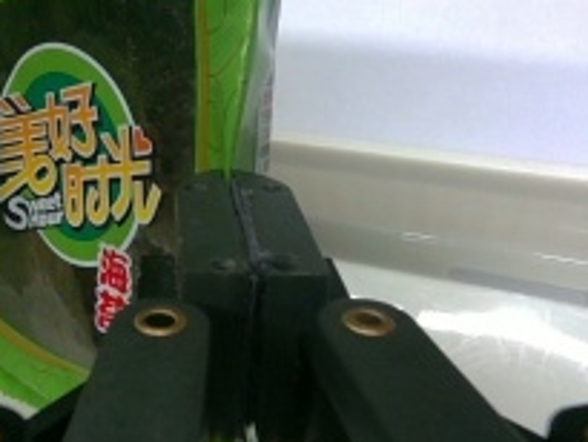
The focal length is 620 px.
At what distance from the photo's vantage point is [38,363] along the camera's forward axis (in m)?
0.159

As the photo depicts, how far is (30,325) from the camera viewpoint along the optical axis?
0.155 meters

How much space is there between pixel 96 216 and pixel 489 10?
0.598 feet

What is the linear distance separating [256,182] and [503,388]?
103mm

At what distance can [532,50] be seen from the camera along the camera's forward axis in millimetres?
234

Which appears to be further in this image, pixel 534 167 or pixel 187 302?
pixel 534 167

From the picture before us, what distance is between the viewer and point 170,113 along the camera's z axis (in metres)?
0.109

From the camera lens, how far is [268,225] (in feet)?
0.292

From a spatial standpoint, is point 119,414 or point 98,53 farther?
point 98,53

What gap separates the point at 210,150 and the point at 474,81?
148 millimetres

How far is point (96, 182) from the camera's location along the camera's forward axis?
0.408 ft

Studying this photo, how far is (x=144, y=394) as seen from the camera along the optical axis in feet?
0.196

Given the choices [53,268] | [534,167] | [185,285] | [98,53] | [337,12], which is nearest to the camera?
[185,285]

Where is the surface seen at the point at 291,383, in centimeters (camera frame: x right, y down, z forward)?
(-0.1, 2.0, 8.0)

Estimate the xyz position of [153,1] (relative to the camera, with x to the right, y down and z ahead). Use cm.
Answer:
(-2.4, -3.7, 10.2)

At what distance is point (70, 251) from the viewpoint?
0.442 ft

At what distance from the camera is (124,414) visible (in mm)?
57

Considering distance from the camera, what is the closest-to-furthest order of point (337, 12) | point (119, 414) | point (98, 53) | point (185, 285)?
point (119, 414) → point (185, 285) → point (98, 53) → point (337, 12)

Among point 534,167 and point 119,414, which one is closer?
point 119,414

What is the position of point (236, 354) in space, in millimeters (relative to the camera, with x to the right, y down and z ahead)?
(-7, 17, 79)

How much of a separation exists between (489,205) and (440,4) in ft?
0.364

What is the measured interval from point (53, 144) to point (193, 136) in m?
0.040

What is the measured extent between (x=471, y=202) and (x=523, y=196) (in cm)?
1.2
